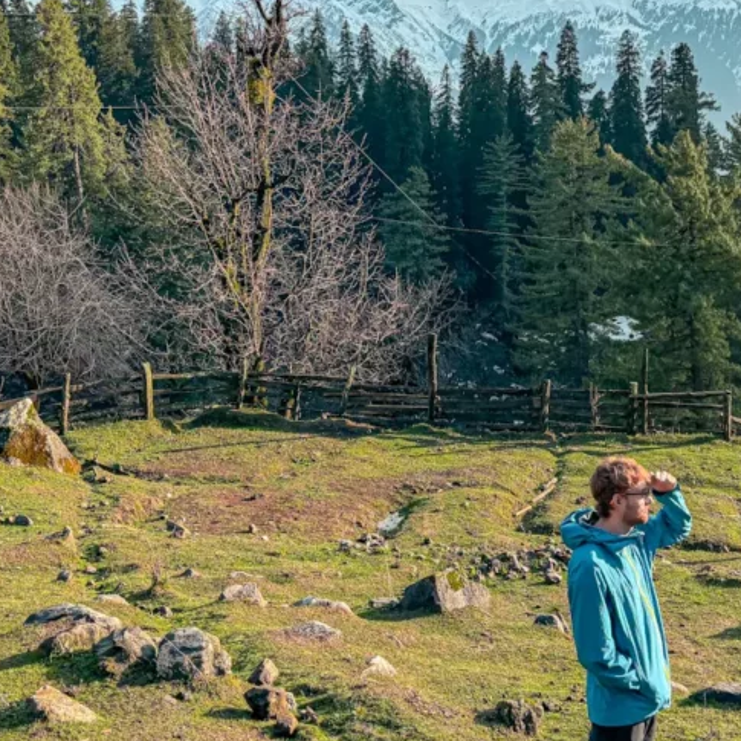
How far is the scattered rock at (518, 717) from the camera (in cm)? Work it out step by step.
Edges: (494, 708), (540, 723)
Real size ≈ 40.2 cm
Size in pixels = √((540 - 494)² + (723 - 708)²) = 48 px
Focal length ≈ 1030 px
Distance = focal length · real size / size in pixels = 1030 · 40.2 / 48 = 862.6 cm
